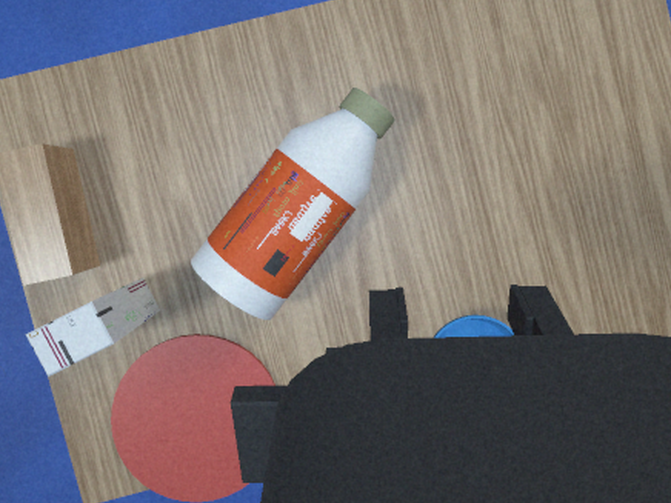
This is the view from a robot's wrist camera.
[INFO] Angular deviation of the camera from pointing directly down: 6 deg
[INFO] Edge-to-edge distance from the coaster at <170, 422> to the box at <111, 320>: 0.018 m
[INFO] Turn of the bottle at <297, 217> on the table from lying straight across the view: 53 deg
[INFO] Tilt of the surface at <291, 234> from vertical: 73 deg
